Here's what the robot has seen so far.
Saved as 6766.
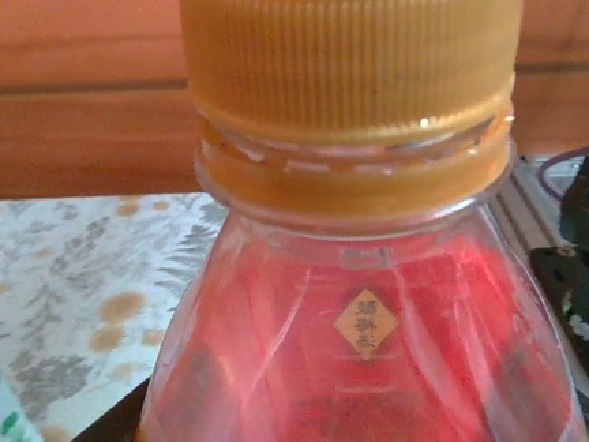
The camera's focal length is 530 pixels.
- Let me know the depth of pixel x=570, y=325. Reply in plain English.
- The distance between the camera and pixel x=570, y=325 comes out to 0.420 meters.
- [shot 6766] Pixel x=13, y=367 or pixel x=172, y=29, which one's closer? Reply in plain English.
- Weighing pixel x=172, y=29 against pixel x=13, y=367 for camera distance, the nearer is pixel x=13, y=367.
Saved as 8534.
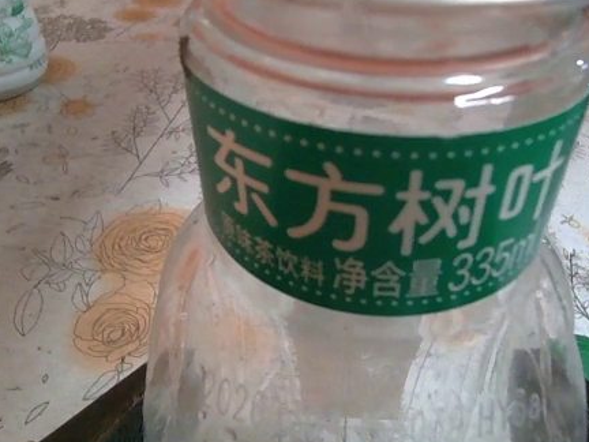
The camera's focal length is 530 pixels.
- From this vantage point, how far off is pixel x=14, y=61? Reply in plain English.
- From the viewpoint of this photo, pixel x=14, y=61 is 0.284 meters away.
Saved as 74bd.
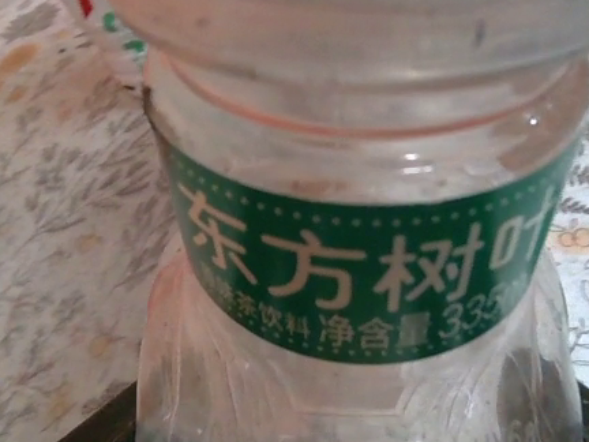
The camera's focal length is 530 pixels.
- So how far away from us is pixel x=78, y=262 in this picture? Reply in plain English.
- The distance between the camera and pixel x=78, y=262 comes out to 0.297 meters.
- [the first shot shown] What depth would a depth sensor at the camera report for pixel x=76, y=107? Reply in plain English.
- Relative to the camera, pixel x=76, y=107 sits at a depth of 0.679 meters.
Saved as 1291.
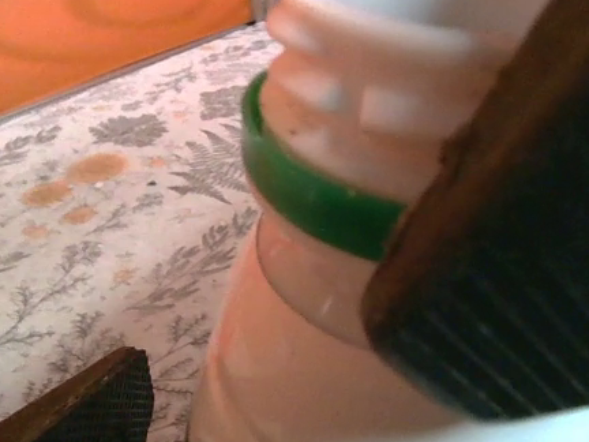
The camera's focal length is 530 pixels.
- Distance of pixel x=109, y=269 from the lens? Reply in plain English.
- Seen from the camera, pixel x=109, y=269 lies at a depth of 0.314 meters.
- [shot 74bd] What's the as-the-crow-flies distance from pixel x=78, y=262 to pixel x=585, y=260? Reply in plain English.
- Pixel x=585, y=260 lies at a distance from pixel x=78, y=262 of about 0.249 meters.
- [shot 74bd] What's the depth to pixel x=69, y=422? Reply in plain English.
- The photo places pixel x=69, y=422 at a depth of 0.242 meters.
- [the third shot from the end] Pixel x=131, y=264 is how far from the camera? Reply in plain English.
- The distance from the camera to pixel x=131, y=264 is 0.210 meters.
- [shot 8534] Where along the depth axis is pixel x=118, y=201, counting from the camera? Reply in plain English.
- Pixel x=118, y=201 sits 0.238 meters from the camera.
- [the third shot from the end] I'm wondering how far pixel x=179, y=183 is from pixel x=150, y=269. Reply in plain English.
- Measured point to point, pixel x=150, y=269 and pixel x=179, y=183 are 0.054 meters apart.
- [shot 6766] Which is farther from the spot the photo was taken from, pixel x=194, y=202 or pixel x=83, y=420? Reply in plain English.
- Given pixel x=194, y=202 and pixel x=83, y=420, the farther one from the lens is pixel x=194, y=202.
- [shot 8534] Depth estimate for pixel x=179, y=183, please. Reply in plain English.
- The range from the camera to pixel x=179, y=183 is 0.250 meters.
